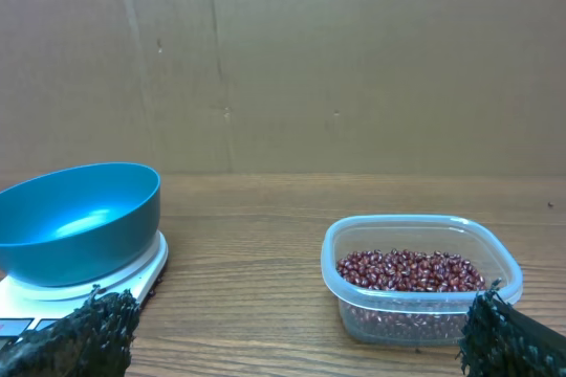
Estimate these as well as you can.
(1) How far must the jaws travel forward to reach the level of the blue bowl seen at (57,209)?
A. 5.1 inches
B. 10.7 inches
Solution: B.
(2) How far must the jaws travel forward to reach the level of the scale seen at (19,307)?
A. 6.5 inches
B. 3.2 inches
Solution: A.
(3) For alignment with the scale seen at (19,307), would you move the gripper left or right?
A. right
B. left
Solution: B.
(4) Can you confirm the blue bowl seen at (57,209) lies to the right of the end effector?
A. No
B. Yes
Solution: A.
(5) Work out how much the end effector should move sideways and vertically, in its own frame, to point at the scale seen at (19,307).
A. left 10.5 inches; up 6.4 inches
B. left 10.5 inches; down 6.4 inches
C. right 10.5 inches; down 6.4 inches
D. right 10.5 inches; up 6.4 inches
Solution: B.
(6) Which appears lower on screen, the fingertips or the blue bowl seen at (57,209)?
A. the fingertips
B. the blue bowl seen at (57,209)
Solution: A.
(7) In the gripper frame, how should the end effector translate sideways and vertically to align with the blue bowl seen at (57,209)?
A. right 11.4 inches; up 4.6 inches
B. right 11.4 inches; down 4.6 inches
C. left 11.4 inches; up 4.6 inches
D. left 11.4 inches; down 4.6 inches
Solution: D.
